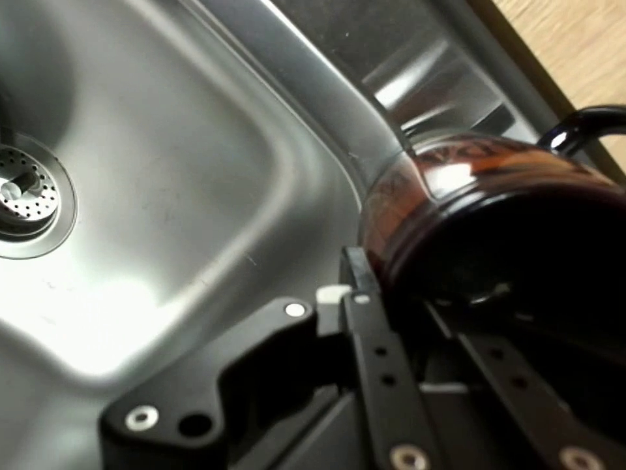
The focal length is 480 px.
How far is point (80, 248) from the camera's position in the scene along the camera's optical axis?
0.40 metres

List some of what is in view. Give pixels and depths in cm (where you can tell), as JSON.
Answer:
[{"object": "sink", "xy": [171, 170], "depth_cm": 37.8}, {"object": "brown mug", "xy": [412, 196], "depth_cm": 15.3}, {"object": "handle", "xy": [608, 121]}]

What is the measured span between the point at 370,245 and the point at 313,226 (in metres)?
0.23

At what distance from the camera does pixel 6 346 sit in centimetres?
42.0

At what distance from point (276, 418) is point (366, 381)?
37 millimetres

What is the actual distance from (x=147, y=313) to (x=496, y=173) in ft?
1.19

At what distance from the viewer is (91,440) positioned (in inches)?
2.96

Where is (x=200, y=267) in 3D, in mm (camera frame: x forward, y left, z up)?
(414, 99, -28)

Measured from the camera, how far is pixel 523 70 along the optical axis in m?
0.23

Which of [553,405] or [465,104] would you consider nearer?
[553,405]

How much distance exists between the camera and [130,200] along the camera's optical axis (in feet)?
1.27

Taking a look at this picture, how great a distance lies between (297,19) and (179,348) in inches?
12.55

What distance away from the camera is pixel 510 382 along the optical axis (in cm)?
9.3

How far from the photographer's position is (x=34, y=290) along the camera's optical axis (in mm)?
414

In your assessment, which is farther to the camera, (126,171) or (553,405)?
(126,171)

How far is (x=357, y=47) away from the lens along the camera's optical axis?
0.737 feet

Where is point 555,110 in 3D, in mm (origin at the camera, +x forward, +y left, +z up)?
(239, -115, 60)

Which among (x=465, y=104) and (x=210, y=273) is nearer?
(x=465, y=104)
